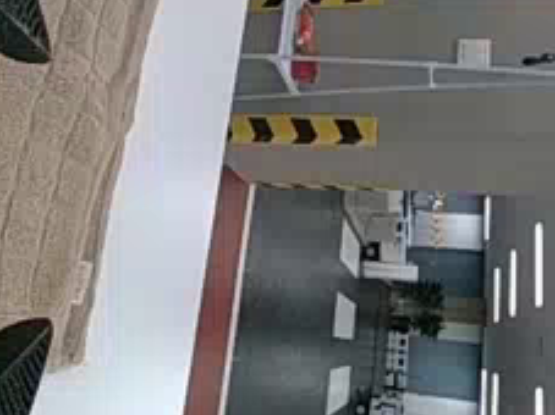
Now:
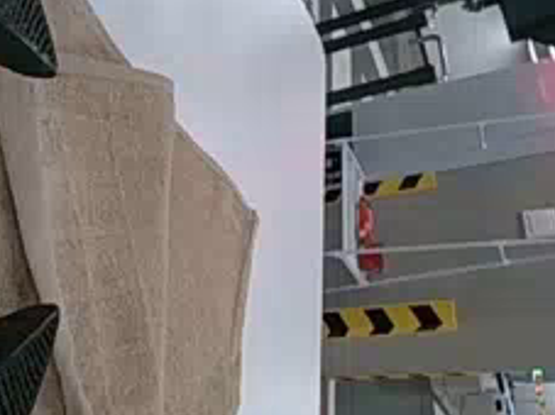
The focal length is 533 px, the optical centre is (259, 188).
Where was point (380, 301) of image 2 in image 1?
[307, 112]
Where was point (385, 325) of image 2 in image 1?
[308, 135]
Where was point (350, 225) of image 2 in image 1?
[289, 31]
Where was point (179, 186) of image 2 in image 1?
out of view
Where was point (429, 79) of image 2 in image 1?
out of view
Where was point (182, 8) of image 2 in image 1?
out of view
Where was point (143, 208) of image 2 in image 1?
out of view
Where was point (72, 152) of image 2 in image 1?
out of view
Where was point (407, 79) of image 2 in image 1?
out of view
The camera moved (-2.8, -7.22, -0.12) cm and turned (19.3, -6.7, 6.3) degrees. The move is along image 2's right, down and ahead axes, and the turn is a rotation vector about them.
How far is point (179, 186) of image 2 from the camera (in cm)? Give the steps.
Match in image 1: out of view, so can't triangulate
Estimated depth ~ 36.4 cm
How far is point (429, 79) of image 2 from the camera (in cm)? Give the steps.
Match in image 1: out of view, so can't triangulate
Estimated depth ~ 212.2 cm
